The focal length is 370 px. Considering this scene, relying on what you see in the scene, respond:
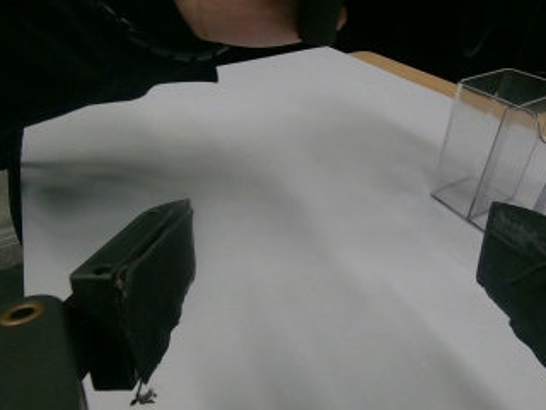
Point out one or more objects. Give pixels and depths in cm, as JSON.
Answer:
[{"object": "organiser", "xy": [536, 146], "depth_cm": 21.7}]

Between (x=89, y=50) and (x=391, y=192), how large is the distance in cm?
25.0

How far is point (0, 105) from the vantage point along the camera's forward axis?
264mm

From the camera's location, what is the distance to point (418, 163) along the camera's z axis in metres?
0.358

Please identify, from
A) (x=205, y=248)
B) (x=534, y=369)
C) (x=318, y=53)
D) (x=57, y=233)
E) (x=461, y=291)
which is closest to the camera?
(x=534, y=369)

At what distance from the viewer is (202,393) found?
194mm

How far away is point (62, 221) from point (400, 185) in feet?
0.949

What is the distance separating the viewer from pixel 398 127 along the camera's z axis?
1.382 ft

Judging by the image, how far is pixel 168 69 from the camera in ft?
0.835

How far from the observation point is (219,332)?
0.729 ft

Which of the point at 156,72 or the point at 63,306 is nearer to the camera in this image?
the point at 63,306

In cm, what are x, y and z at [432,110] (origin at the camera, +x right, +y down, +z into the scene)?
(20.2, -12.0, 45.4)

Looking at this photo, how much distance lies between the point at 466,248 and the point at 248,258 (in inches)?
6.30

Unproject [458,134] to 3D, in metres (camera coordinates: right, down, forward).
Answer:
(0.139, -0.053, 0.269)

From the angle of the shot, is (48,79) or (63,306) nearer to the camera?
(63,306)

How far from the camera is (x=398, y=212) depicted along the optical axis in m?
0.300

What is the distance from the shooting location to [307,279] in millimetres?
250

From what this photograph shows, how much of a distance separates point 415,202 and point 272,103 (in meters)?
0.254
